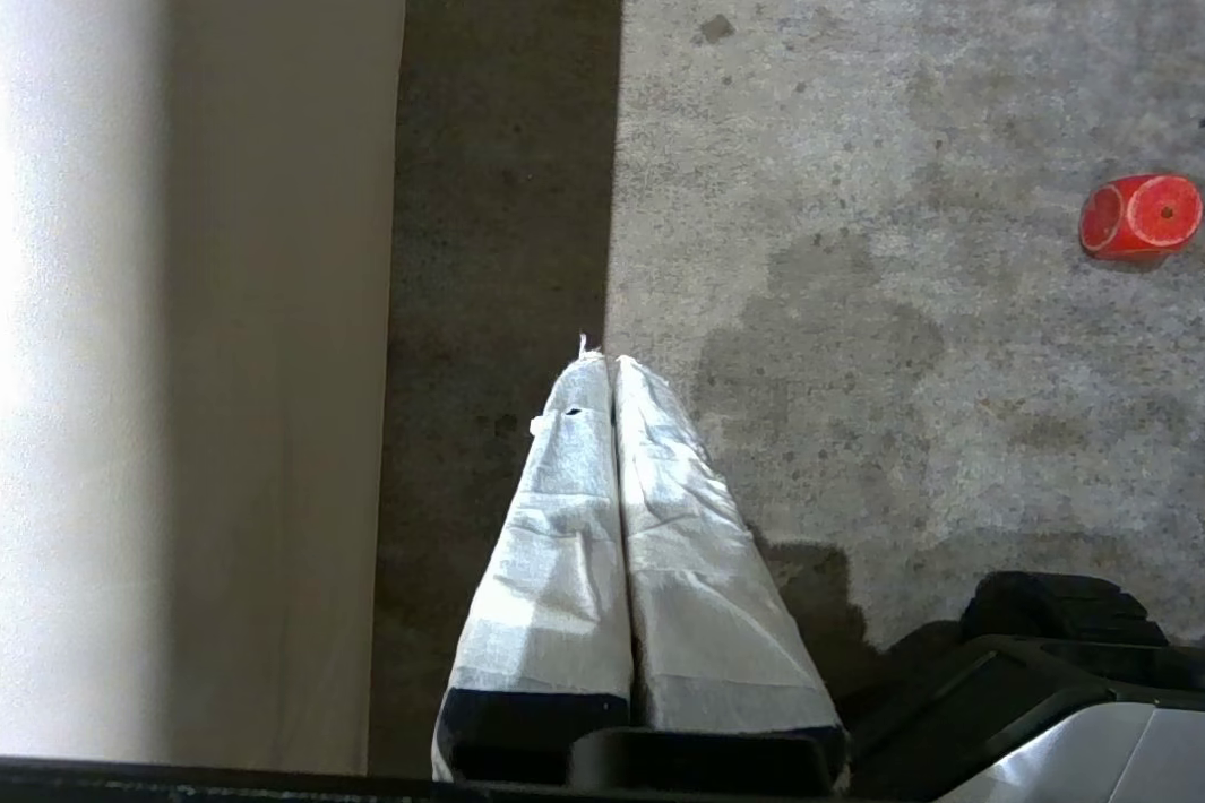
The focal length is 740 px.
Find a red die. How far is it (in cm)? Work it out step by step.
Position in the image: (1139, 216)
Edges: (1140, 174), (1140, 260)
Apparent size = 260 − 174 = 86 px
Actual size ≈ 5.7 cm
Distance = focal length × actual size / apparent size = 740 × 5.7 / 86 = 49.0 cm
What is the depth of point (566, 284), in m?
0.556
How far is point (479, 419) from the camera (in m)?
0.565
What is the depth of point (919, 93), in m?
0.538
